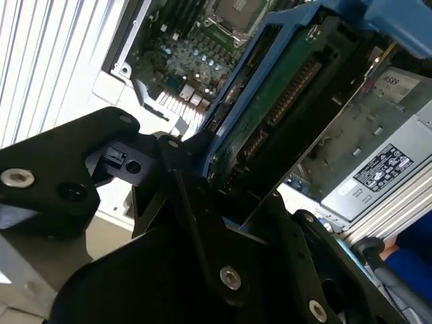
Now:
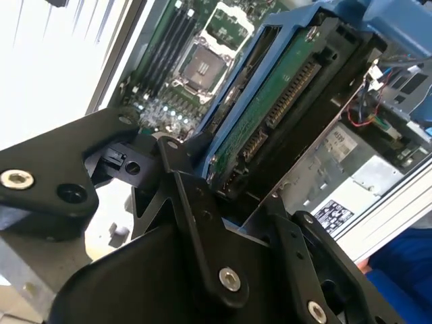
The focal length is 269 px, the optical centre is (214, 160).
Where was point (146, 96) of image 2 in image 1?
[175, 37]
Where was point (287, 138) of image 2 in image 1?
moved
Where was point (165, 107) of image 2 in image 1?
[196, 51]
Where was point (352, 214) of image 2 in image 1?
[411, 162]
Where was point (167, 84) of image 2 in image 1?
[198, 24]
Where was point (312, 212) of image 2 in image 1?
[365, 160]
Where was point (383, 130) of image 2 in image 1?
out of view
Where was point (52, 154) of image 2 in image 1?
on the gripper
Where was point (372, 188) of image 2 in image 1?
out of view
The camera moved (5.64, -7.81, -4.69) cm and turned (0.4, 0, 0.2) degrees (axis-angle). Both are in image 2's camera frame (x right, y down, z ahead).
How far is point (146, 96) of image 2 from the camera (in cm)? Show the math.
In image 1: (175, 37)
Lens distortion: small
Without the rotation = (175, 37) rotated by (-0.4, 0, -0.2) degrees = (175, 39)
Disparity in y = 39 - 96 = -57 px
Pixels from centre = 39 - 160 = -121 px
Depth = (focal length × move down - pixels from centre × move ahead) / disparity = (269 × (-7.81) - (-121) × (-4.69)) / (-57) = (-2100.89 - 567.49) / (-57) = -2668.38 / (-57) = 46.8 cm
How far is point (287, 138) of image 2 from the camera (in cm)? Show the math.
In image 1: it moved, so can't triangulate
Depth ≈ 10.6 cm
